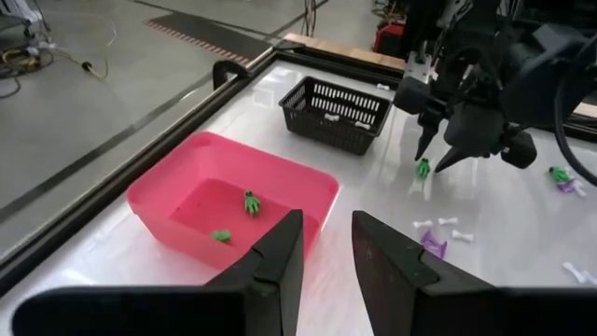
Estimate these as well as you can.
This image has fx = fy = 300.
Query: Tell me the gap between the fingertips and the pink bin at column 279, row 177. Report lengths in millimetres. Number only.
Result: 249
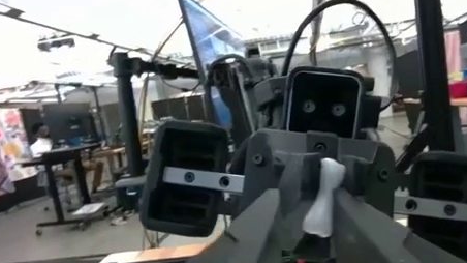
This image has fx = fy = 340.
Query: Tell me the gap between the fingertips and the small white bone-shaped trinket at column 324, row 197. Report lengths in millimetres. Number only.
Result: 6
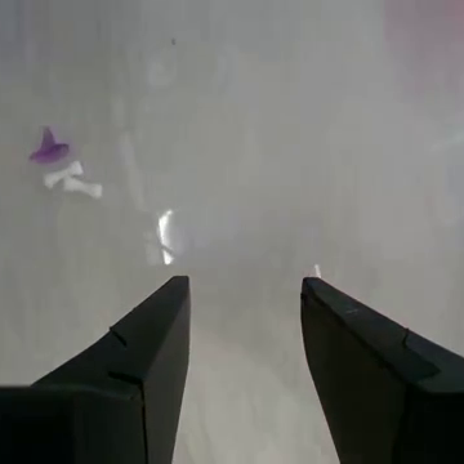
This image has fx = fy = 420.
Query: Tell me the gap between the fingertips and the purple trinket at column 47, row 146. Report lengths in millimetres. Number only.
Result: 207
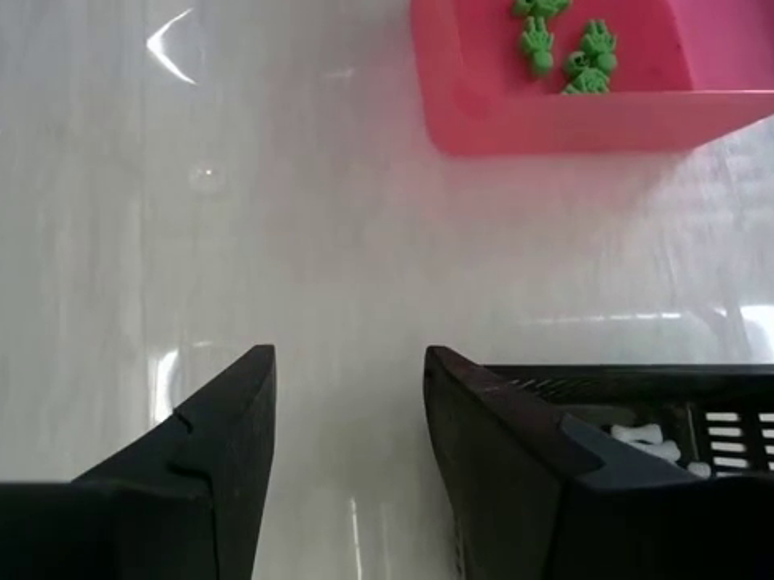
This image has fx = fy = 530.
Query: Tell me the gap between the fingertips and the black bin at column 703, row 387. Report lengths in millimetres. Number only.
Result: 206
